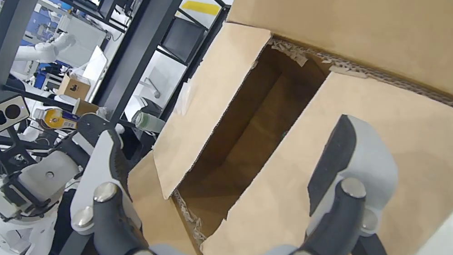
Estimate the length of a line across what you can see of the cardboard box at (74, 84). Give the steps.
True size ≈ 14.4 cm
Edge pixels: (70, 96), (78, 75)
Size in the image = √((78 - 70)² + (96 - 75)²) = 22 px
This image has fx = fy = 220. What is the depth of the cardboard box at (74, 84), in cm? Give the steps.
Distance from the camera = focal length × true size / size in the image = 220 × 14.4 / 22 = 144.0 cm
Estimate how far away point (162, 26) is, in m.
0.674
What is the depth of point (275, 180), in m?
0.195
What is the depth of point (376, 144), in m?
0.077
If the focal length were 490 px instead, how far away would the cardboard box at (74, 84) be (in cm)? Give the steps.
Distance from the camera = focal length × true size / size in the image = 490 × 14.4 / 22 = 320.7 cm
